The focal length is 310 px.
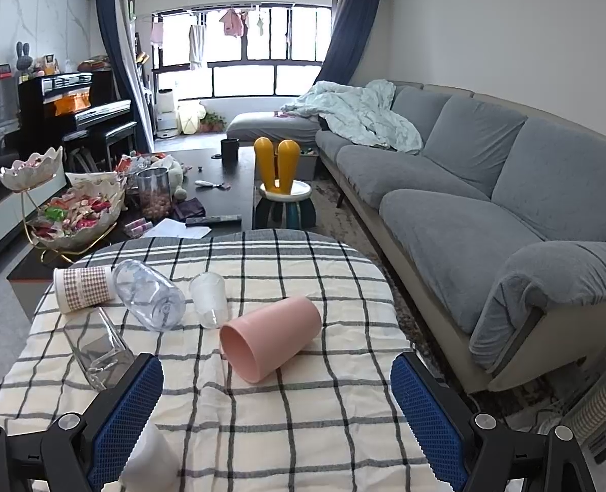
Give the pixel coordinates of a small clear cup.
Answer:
[210,300]

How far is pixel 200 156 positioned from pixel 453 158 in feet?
4.45

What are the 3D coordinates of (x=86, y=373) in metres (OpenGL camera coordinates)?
(-0.228, -0.132, -0.253)

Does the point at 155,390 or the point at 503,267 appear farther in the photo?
the point at 503,267

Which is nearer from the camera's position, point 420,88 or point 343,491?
point 343,491

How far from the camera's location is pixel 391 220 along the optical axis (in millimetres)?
1098

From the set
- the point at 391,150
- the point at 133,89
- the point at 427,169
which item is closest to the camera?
the point at 427,169

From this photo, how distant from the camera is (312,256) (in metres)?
0.55

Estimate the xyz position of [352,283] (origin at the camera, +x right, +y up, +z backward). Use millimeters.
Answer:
(78, -58, -493)

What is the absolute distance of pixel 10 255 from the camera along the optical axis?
1.29 metres

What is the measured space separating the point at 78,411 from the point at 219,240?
39.9 cm

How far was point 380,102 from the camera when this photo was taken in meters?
2.35

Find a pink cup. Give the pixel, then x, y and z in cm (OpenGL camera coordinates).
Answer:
(269, 337), at (-3.4, -9.4, -30.9)

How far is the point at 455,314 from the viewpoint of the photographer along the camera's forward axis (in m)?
0.70

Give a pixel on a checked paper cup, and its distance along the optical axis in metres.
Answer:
(84, 288), 0.367 metres

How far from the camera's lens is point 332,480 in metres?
0.23

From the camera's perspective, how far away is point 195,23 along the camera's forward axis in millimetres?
3359

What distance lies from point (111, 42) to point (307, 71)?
2.83 m

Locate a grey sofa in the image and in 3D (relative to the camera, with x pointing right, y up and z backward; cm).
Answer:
[500, 205], at (88.7, 19.5, -119.8)

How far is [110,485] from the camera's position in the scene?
18.7 cm

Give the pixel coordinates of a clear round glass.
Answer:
(150, 295)

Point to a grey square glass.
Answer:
[98, 347]

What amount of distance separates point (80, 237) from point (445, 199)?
118.5 centimetres
